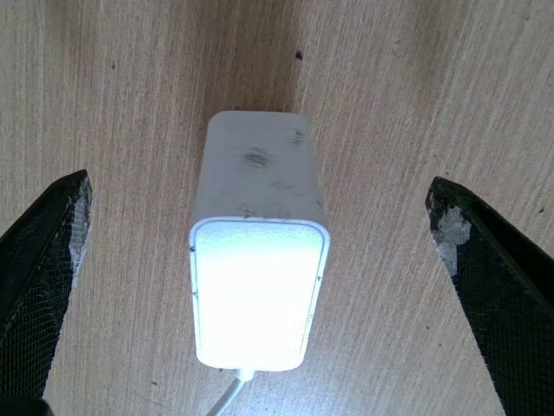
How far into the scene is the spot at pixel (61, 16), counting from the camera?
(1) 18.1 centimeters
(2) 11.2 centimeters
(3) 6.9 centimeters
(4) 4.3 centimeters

2

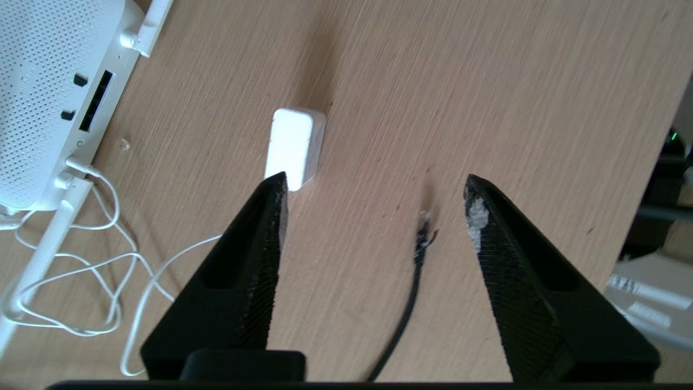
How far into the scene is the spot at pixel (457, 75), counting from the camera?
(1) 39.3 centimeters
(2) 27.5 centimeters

2

